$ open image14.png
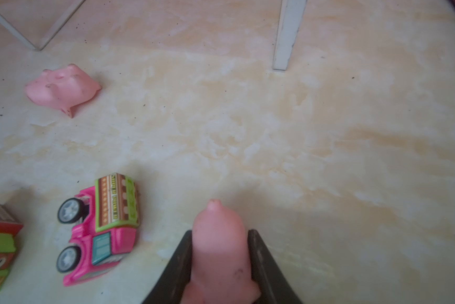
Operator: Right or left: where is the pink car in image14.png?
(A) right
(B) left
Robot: B
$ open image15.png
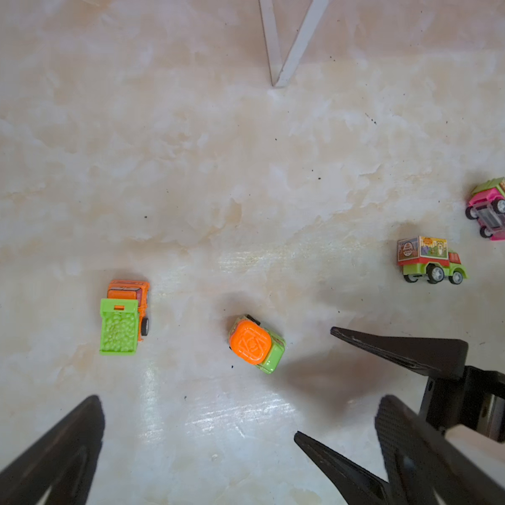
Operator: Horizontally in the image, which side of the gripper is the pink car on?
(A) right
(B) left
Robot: A
